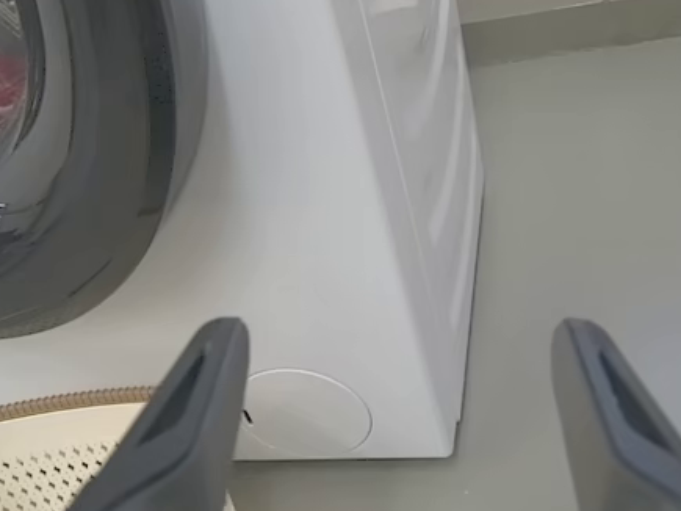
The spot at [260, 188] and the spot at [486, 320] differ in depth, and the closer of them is the spot at [260, 188].
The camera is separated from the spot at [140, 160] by 0.382 m.
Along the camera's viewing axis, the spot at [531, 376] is 0.615 m out.
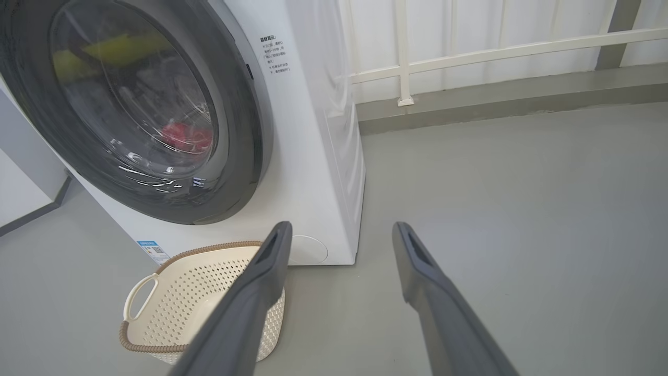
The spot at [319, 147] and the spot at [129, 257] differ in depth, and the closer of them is the spot at [319, 147].
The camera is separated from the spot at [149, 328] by 0.475 m.
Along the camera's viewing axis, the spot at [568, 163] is 0.671 m out.
